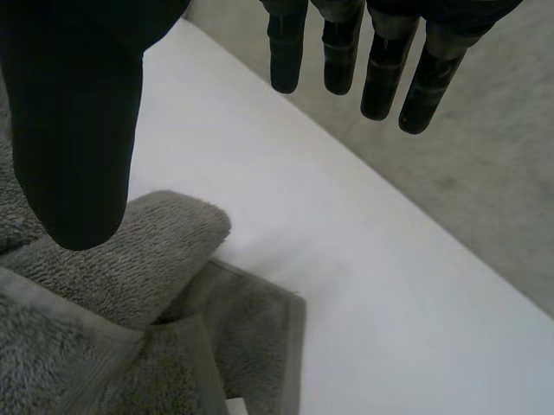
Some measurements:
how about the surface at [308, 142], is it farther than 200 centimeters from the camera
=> no
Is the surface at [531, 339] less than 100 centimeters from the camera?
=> yes
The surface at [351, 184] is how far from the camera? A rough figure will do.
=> Roughly 63 centimeters.
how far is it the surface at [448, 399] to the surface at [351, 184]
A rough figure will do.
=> ~36 centimeters
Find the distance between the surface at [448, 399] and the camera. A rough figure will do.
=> Roughly 39 centimeters.
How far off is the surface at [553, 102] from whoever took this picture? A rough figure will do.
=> Around 52 centimeters.
